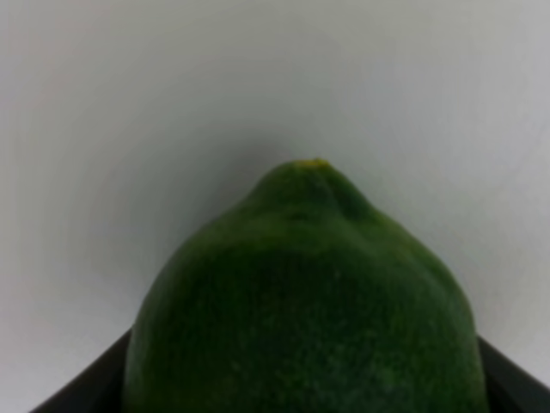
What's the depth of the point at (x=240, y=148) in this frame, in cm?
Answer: The point at (x=240, y=148) sits about 11.6 cm away.
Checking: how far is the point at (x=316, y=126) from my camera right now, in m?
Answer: 0.111 m.
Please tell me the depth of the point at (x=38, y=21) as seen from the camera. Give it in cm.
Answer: 11.6 cm or so.
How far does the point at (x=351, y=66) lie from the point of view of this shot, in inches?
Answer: I'd estimate 4.2 in.
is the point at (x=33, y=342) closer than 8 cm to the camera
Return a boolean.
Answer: False
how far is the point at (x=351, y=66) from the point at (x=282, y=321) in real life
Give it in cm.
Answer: Best guess: 5.9 cm.
